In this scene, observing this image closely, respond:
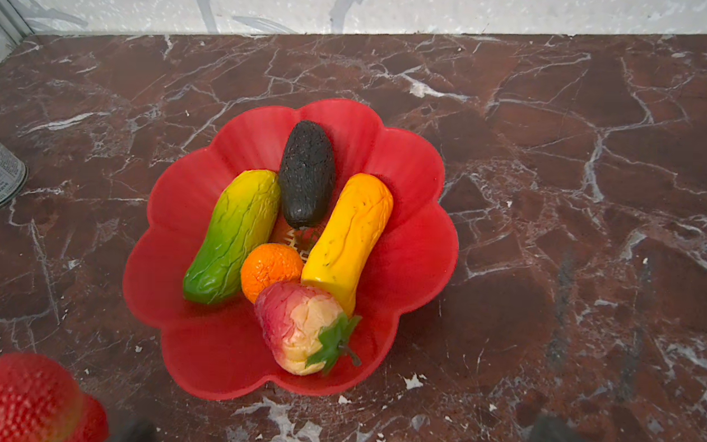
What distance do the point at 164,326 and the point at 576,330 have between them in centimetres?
28.7

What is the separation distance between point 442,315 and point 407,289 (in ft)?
0.14

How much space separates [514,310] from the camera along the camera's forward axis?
286mm

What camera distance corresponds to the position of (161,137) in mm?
438

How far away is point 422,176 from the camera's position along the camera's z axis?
0.31 meters

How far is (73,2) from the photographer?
60.1 cm

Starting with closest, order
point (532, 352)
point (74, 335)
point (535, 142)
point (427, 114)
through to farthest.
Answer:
1. point (532, 352)
2. point (74, 335)
3. point (535, 142)
4. point (427, 114)

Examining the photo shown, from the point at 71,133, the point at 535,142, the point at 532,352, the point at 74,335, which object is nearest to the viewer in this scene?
the point at 532,352

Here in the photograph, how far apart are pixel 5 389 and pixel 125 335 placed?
7.47 inches

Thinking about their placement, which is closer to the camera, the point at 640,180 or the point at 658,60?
the point at 640,180

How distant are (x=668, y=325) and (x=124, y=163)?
20.40 inches

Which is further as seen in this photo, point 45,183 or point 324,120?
point 45,183

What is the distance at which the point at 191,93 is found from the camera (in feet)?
1.56

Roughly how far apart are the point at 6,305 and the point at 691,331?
555 millimetres

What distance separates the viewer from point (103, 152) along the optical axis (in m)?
0.44

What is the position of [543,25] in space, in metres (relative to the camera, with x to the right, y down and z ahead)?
(0.234, -0.228, 0.478)

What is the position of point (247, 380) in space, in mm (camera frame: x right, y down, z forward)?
(-67, 93, 236)

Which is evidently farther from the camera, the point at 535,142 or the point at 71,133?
the point at 71,133

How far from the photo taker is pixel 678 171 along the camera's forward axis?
0.33 metres

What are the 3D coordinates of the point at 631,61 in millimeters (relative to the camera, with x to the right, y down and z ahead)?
(293, -159, 411)

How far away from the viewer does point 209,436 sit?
0.862ft

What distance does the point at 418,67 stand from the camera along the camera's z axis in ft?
1.47

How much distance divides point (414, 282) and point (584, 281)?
0.13m
